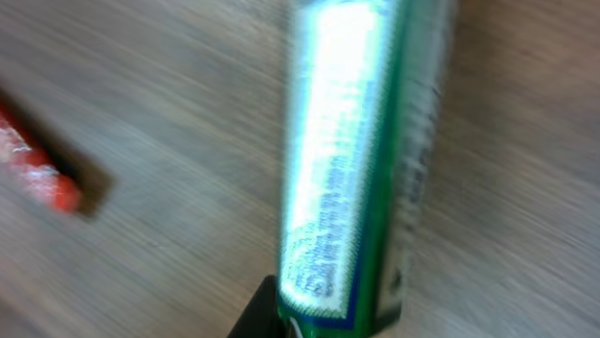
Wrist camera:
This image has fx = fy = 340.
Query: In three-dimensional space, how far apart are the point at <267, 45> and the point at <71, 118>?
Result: ~11.1 cm.
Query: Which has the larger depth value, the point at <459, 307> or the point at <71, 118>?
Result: The point at <71, 118>.
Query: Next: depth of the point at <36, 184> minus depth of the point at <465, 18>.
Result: ~6.6 cm.
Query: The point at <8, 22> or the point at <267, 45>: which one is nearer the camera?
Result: The point at <267, 45>.
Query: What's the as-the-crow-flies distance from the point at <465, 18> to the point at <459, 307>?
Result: ~10.2 cm.
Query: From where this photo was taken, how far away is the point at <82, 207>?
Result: ~17.9 cm.
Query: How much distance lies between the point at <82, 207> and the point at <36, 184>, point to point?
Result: ~2.4 cm.
